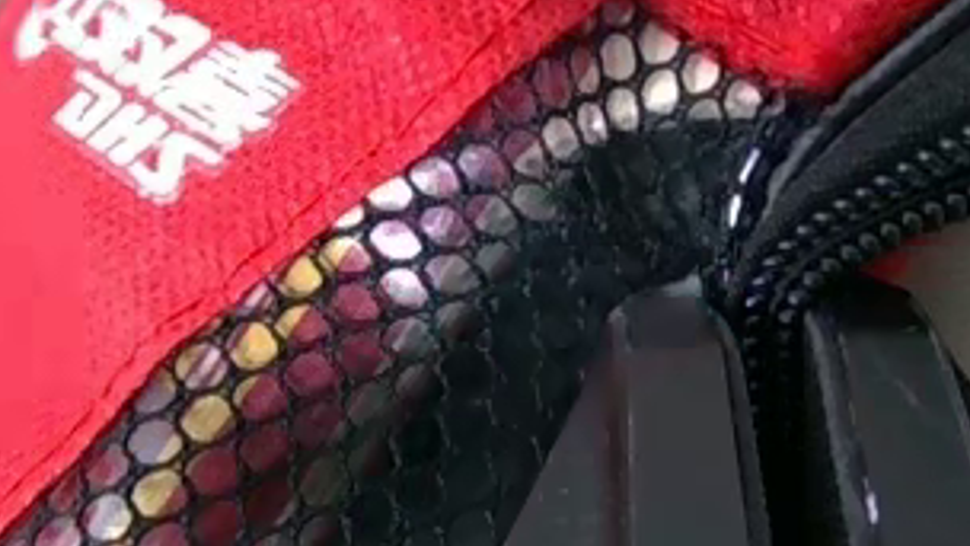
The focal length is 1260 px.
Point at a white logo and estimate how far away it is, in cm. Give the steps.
Pixel: (167, 97)
Edges: (88, 149), (188, 17)
Size in the image = √((188 - 88)² + (149 - 17)²) = 166 px
Physical size ≈ 1.5 cm
Depth = focal length · physical size / size in the image = 1260 · 1.5 / 166 = 11.4 cm
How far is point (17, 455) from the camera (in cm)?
10.2
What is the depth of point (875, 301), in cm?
8.2
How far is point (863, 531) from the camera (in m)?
0.066
